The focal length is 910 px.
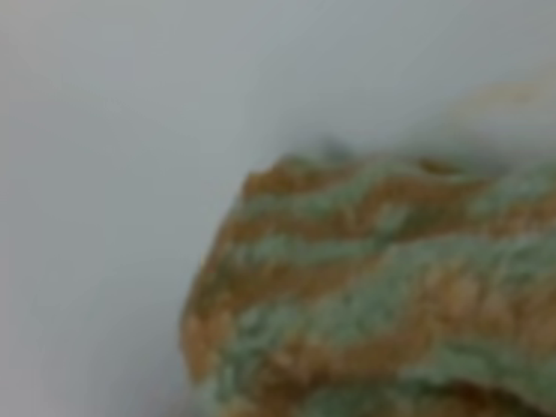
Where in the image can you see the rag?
[445,386]

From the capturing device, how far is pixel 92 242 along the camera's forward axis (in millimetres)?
138

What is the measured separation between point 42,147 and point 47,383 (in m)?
0.04

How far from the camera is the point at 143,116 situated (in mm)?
137

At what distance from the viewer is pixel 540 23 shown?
0.409 feet

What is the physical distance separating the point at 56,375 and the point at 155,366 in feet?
0.05

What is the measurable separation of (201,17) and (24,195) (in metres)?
0.04

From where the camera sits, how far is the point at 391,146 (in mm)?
128

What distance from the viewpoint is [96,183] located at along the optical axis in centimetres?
13.8

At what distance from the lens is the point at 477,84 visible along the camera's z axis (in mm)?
126

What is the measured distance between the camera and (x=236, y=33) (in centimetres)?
13.4

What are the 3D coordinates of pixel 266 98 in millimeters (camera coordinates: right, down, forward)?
(-2, -16, 133)

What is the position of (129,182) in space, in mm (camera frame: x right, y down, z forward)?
(-22, -4, 137)

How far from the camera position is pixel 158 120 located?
0.448 feet

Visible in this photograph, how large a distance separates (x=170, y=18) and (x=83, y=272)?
40 millimetres
